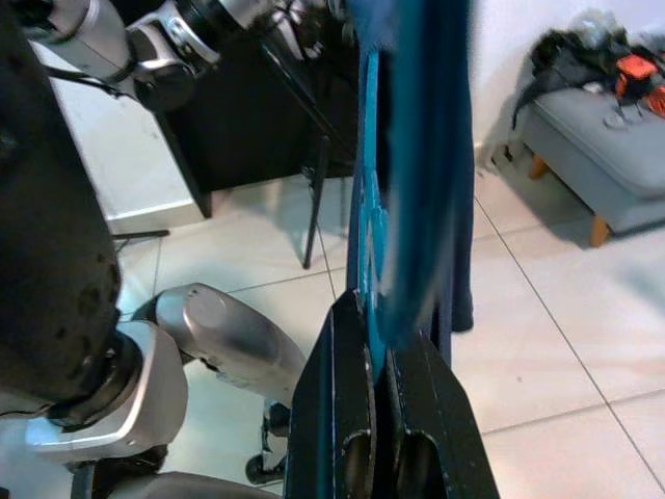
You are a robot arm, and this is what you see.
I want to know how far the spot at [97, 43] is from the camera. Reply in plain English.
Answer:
From the viewpoint of this photo, the spot at [97, 43] is 33.9 centimetres away.
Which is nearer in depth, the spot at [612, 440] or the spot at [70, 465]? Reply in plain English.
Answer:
Checking the spot at [612, 440] against the spot at [70, 465], the one with less depth is the spot at [70, 465].
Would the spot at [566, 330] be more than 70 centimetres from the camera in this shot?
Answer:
yes
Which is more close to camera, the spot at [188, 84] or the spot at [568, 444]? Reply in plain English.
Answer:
Weighing the spot at [188, 84] against the spot at [568, 444] for camera distance, the nearer is the spot at [188, 84].
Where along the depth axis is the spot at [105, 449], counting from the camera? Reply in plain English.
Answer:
The spot at [105, 449] appears at a camera distance of 32.1 centimetres.
